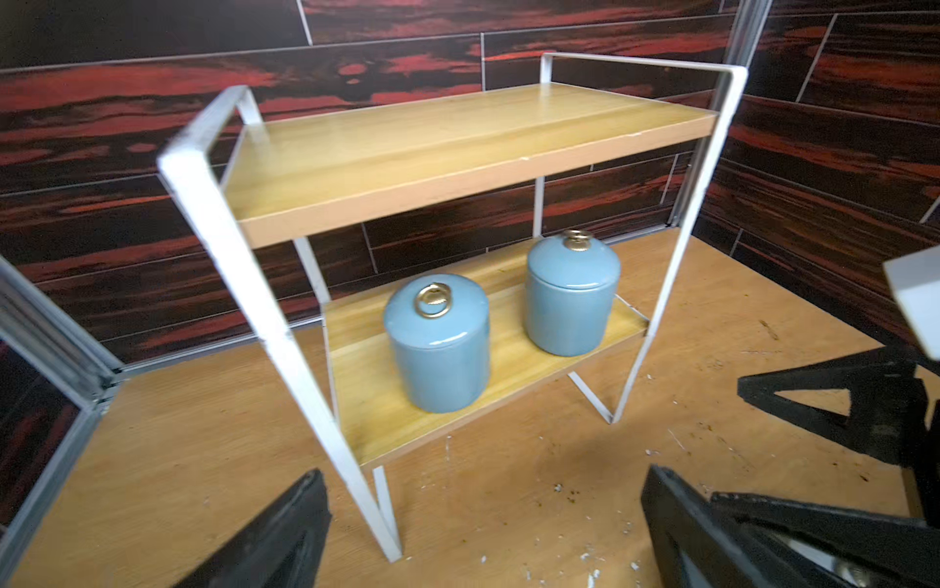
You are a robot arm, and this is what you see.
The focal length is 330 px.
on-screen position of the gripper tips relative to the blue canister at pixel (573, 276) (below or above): below
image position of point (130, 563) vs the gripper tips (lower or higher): lower
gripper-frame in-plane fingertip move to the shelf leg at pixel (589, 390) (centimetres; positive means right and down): (15, 22)
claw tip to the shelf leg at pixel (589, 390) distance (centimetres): 39
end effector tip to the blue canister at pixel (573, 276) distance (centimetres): 18
